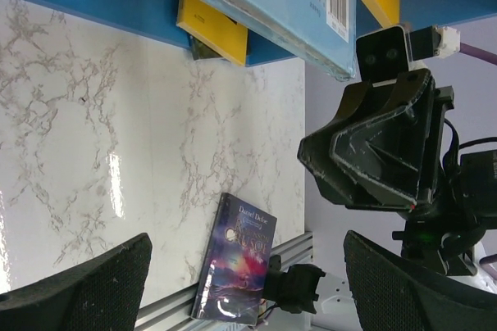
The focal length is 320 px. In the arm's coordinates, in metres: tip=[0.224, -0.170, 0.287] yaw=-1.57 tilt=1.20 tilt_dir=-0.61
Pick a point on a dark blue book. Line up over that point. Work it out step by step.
Dark blue book: pixel (241, 239)
Going straight down, the gripper lands at: (7, 214)
Error right in the image ≈ 0.357 m
Error up in the image ≈ -0.066 m
Image right, in the arm's axes = (cos(yaw), sin(yaw)) = (cos(-1.57), sin(-1.57)) = (0.001, -1.000)
Image up, in the arm's axes = (-sin(yaw), cos(yaw)) = (1.000, 0.001)
Move = error right * image right + error up * image up = 0.357 * (0.001, -1.000) + (-0.066) * (1.000, 0.001) = (-0.066, -0.357) m
Target = tip + move = (0.224, -0.170) + (-0.066, -0.357) = (0.158, -0.527) m
Distance to move = sqrt((-0.066)^2 + (-0.357)^2) = 0.363 m
Lined up before the move (within 0.02 m)? 0.363 >= 0.02, so no
